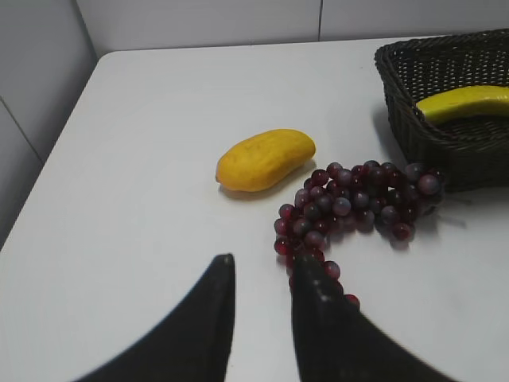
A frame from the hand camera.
Question: What's the grasp width for the stubby orange-yellow mango-like fruit (millimetres)?
Answer: Close to 60 mm.

Question: Need the stubby orange-yellow mango-like fruit's length. In millimetres, please.
Answer: I make the stubby orange-yellow mango-like fruit about 113 mm.

Question: Checking: how far is the stubby orange-yellow mango-like fruit from my camera right now (millimetres)?
Answer: Its depth is about 418 mm.

